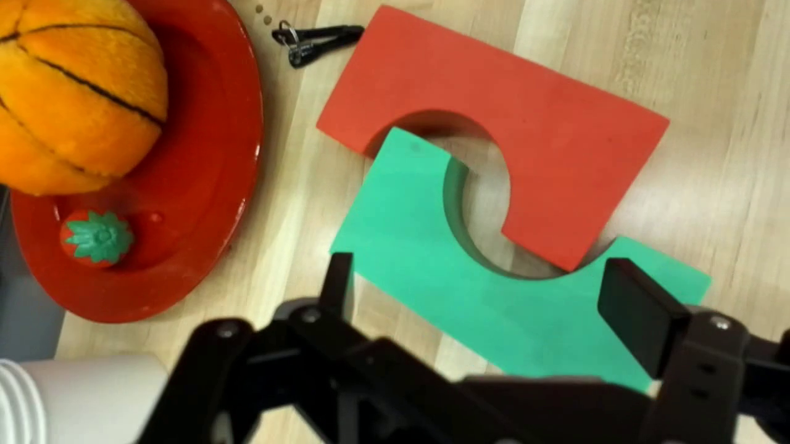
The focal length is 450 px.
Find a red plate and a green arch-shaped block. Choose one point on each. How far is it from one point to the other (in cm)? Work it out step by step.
Red plate: pixel (186, 265), depth ≈ 30.3 cm
Green arch-shaped block: pixel (426, 253), depth ≈ 21.3 cm
Offset in the image plane ≈ 15.5 cm
Depth offset = 30.3 - 21.3 = 9.0 cm
Total distance = √(offset in the image plane² + depth offset²) = √(15.5² + 9.0²) = 17.9 cm
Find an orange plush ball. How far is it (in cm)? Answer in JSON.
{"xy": [80, 92], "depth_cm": 26.0}
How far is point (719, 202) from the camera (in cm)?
20.3
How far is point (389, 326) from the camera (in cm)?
26.1
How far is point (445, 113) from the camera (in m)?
0.223
